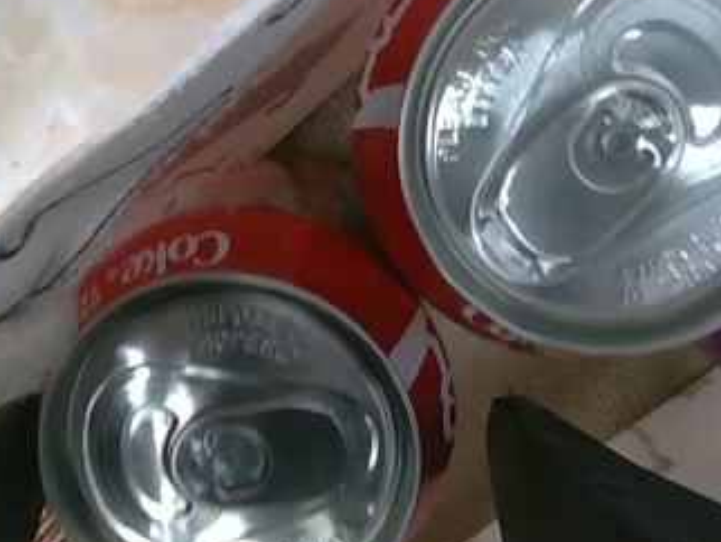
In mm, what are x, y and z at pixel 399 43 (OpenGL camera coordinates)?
(5, 29, -114)

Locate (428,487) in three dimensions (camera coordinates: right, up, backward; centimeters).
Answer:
(1.0, -3.1, -12.6)

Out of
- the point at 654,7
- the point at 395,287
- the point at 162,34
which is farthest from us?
the point at 162,34

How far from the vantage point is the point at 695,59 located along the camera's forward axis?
10.8 cm

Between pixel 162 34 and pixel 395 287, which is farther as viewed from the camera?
pixel 162 34

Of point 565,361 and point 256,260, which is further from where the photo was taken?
point 565,361

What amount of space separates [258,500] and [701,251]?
6.6 centimetres

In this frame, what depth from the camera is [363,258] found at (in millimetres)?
128

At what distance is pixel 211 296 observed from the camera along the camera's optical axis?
116mm

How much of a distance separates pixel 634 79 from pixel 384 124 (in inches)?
1.21

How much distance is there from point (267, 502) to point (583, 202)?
58 mm

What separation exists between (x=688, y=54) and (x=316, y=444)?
0.220ft

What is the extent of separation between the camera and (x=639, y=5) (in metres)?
0.107

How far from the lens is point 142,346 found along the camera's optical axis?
117 mm

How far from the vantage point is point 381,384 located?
0.118 m

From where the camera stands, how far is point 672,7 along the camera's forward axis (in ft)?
0.350

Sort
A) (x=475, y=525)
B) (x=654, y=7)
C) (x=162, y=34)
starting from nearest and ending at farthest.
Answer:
1. (x=654, y=7)
2. (x=162, y=34)
3. (x=475, y=525)

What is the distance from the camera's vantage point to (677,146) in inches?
4.30

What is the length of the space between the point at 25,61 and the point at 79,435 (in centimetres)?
13.7

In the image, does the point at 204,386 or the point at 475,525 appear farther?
the point at 475,525

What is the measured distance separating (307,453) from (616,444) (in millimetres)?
138

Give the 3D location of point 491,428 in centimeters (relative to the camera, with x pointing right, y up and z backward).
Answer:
(2.2, -2.7, -15.0)

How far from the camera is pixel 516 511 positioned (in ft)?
0.437
